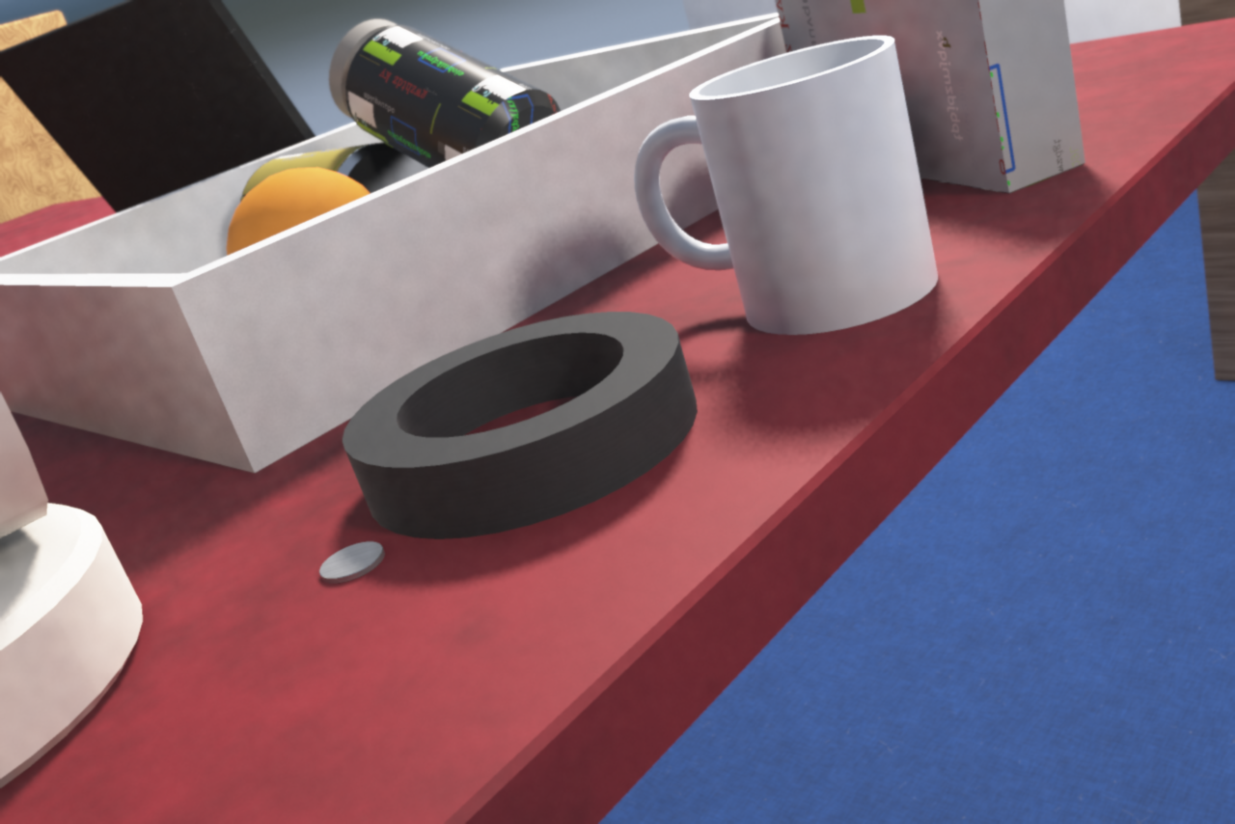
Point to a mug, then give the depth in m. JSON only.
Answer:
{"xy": [805, 187], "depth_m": 0.383}

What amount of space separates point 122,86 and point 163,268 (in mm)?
222

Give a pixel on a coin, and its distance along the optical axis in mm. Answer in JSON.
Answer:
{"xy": [351, 563], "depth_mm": 337}

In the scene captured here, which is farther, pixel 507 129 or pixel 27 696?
pixel 507 129

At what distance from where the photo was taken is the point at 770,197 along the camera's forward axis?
389 mm

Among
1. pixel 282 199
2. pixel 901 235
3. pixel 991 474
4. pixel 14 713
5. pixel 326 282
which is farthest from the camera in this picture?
pixel 991 474

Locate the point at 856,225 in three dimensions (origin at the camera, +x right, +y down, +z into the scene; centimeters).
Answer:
(7.9, -6.2, 38.8)

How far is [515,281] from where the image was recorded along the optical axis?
51.6 centimetres

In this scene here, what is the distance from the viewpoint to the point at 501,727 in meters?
0.25

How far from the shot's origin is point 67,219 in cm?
154.0

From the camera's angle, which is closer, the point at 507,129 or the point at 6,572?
the point at 6,572

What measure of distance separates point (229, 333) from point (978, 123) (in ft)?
1.02

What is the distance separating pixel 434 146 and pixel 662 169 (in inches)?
4.41

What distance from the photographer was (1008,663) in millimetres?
1376

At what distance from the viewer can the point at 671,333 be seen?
373 millimetres

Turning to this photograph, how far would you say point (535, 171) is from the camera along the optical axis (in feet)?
1.70

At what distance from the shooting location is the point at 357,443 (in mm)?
362

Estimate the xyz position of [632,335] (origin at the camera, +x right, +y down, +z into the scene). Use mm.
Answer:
(5, -25, 382)

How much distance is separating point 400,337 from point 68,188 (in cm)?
175.6
